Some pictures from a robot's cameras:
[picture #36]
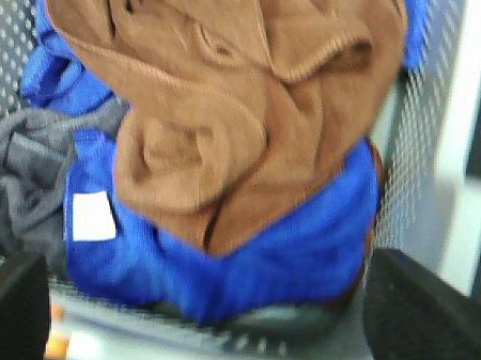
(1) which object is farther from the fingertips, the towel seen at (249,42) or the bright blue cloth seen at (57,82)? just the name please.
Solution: bright blue cloth
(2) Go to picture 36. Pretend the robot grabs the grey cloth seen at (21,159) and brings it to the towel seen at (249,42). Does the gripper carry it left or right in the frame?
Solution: right
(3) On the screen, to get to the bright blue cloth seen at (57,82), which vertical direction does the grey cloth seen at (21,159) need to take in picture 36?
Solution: up
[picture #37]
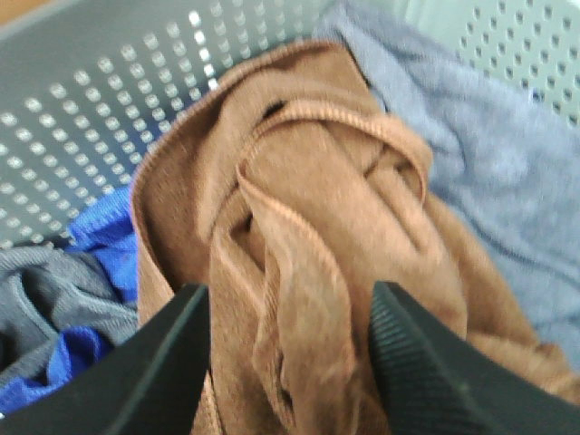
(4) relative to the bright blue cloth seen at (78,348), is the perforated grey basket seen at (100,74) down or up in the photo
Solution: up
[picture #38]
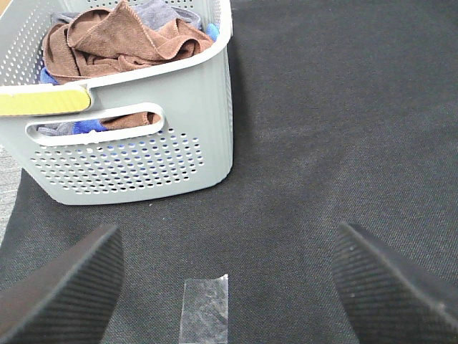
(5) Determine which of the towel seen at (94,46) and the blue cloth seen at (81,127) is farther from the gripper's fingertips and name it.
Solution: towel
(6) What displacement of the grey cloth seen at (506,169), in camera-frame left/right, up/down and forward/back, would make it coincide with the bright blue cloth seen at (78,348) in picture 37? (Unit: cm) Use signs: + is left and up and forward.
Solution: [20.7, -8.1, -4.0]
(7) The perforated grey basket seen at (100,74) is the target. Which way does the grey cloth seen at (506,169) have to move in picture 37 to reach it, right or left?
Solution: left
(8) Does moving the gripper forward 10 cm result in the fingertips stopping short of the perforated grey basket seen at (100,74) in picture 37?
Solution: no
